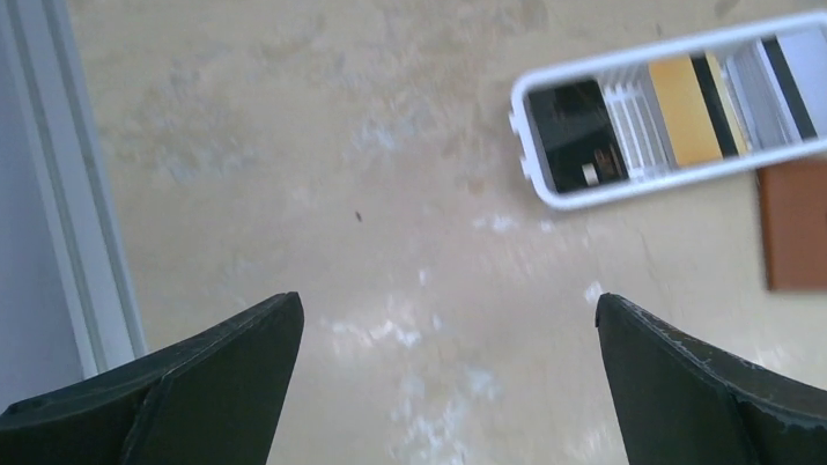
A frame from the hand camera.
<question>How far are you from the white tray at (821,48)? Measure from the fingertips. Report lengths in metres.</question>
<answer>~0.398 m</answer>
